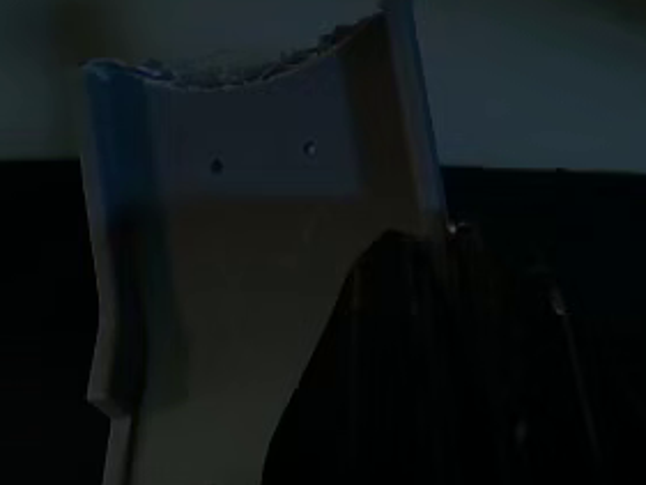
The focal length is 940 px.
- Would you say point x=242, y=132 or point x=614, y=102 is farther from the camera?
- point x=614, y=102
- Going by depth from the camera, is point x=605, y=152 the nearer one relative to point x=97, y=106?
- no
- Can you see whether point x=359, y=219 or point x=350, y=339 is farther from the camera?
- point x=359, y=219
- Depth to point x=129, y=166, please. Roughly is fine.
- about 0.15 metres
